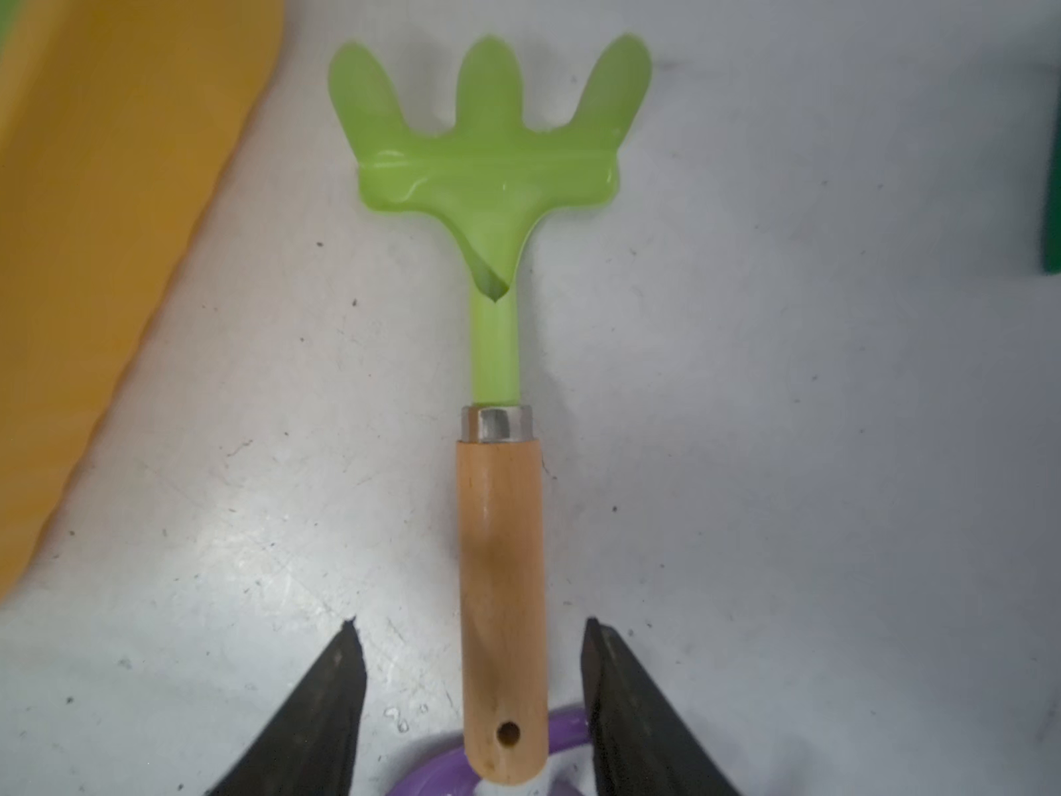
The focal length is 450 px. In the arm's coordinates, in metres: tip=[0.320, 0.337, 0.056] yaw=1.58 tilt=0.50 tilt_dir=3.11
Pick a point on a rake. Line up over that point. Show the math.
Rake: at (498, 482)
Going straight down, the gripper lands at: (479, 624)
Offset right in the picture ≈ 0.004 m
Offset up in the picture ≈ 0.031 m
Picture right, in the arm's axes = (cos(yaw), sin(yaw)) = (cos(1.58), sin(1.58)) = (-0.009, 1.000)
Picture up, in the arm's axes = (-sin(yaw), cos(yaw)) = (-1.000, -0.009)
Move = offset right × picture right + offset up × picture up = 0.004 × (-0.009, 1.000) + 0.031 × (-1.000, -0.009) = (-0.031, 0.004) m
Target = tip + move = (0.320, 0.337) + (-0.031, 0.004) = (0.289, 0.341) m
Length of the move = √((-0.031)² + 0.004²) = 0.031 m
Lined up before the move (within 0.02 m)? 0.031 ≥ 0.02, so no
